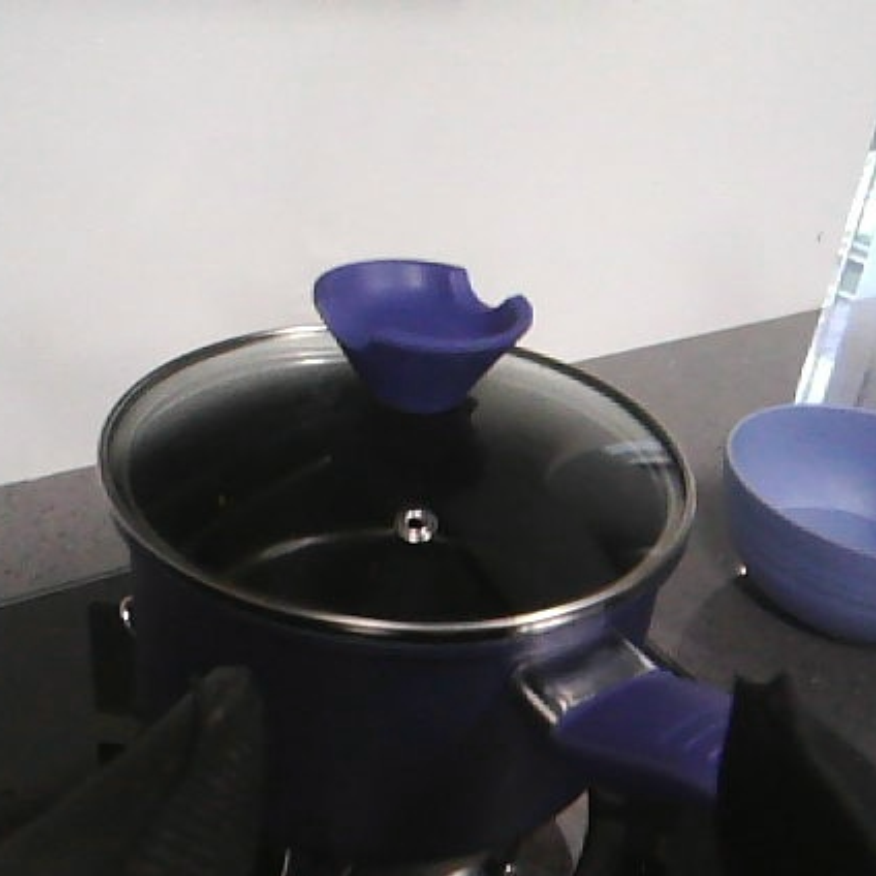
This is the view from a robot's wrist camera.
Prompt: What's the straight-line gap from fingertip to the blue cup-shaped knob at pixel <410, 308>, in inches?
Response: 7.5in

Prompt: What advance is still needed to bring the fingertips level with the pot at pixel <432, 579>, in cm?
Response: 12.1cm

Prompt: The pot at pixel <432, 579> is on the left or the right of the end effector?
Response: left

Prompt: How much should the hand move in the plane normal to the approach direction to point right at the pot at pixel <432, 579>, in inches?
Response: left by 0.6in; down by 1.6in

